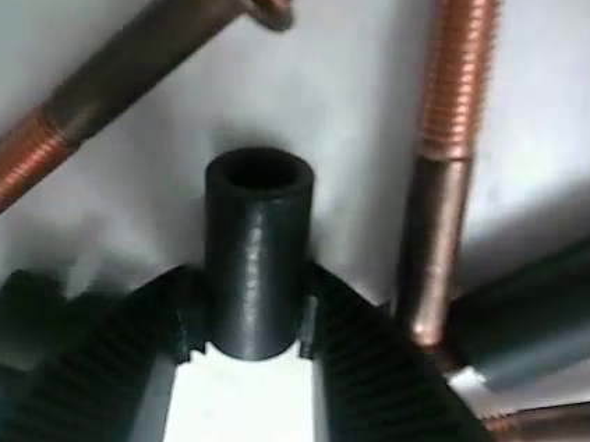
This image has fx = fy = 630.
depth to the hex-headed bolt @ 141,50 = 97 millimetres
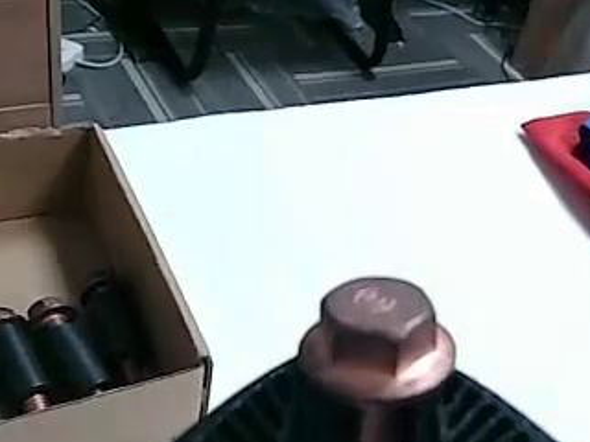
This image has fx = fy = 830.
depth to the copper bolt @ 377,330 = 118 millimetres
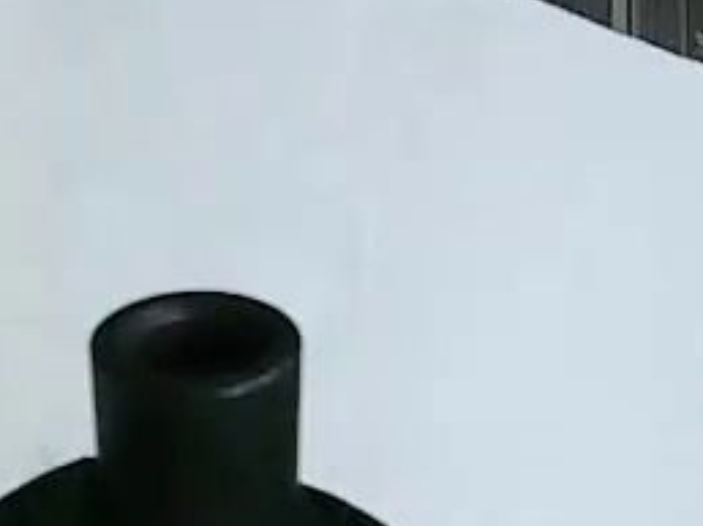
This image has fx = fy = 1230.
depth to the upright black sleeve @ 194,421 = 112 millimetres
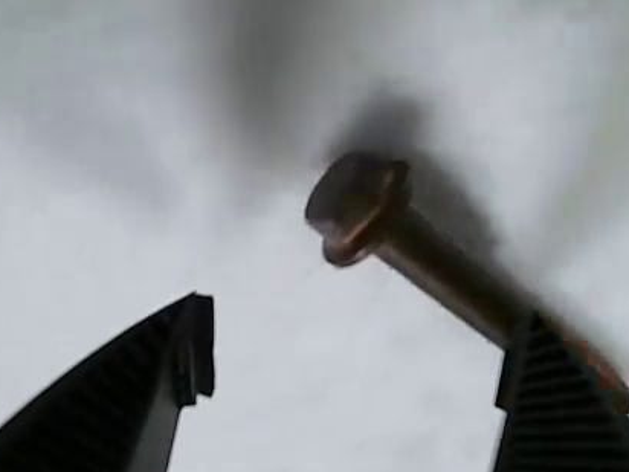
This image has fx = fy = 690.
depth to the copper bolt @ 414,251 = 121 millimetres
